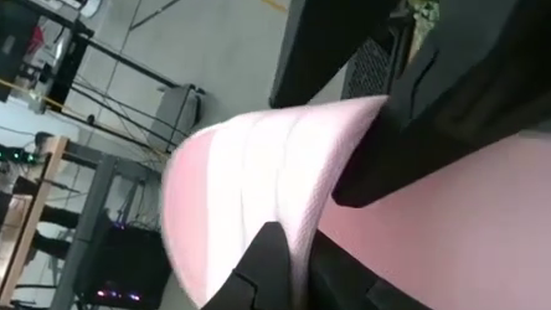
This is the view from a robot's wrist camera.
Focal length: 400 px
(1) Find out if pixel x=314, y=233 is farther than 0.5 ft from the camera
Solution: nope
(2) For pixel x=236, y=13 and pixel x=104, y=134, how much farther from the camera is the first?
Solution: 1.5 ft
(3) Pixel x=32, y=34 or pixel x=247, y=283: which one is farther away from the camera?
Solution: pixel x=32, y=34
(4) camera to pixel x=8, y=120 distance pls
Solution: 8.7 ft
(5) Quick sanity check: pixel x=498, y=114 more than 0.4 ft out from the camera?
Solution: nope
